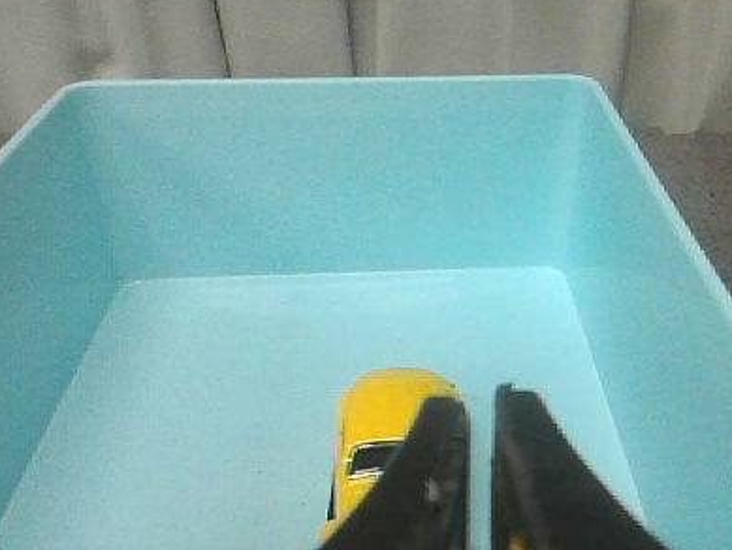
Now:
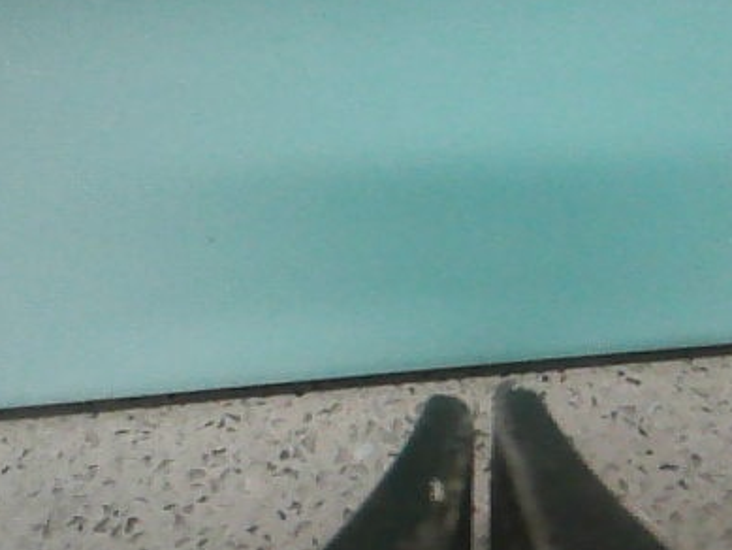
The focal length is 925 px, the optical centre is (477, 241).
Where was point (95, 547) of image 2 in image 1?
out of view
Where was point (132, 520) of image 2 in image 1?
out of view
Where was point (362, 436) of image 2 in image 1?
out of view
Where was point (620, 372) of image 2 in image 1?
out of view
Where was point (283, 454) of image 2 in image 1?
out of view
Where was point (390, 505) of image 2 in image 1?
on the gripper
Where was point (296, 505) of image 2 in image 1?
out of view
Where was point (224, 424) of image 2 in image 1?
out of view
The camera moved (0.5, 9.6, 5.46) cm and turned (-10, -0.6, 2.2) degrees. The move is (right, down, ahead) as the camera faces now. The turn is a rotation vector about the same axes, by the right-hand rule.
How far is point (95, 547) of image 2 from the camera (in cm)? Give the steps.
Match in image 1: out of view, so can't triangulate
Estimated depth ≈ 15.2 cm
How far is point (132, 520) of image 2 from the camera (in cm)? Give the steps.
Match in image 1: out of view, so can't triangulate
Estimated depth ≈ 15.5 cm
